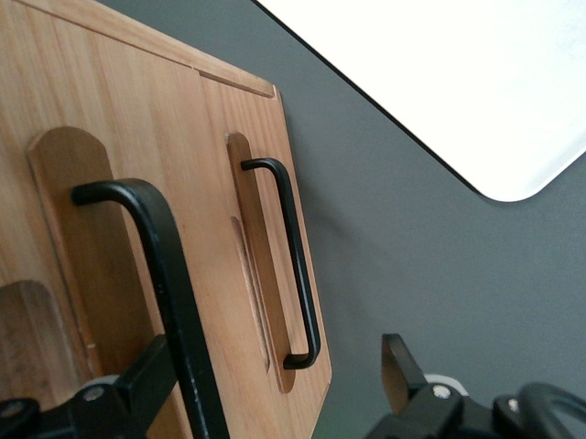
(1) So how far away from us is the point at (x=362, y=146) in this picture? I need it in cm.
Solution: 36.4cm.
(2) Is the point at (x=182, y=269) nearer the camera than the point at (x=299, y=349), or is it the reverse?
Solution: The point at (x=182, y=269).
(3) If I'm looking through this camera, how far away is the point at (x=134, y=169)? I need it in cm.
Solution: 16.3cm.
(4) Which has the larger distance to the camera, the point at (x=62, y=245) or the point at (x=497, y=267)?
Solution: The point at (x=497, y=267).
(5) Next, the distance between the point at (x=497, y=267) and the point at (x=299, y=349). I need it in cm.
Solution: 20.9cm.
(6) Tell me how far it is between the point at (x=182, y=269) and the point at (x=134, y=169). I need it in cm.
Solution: 6.2cm.
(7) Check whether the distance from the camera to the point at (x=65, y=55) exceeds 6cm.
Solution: Yes.
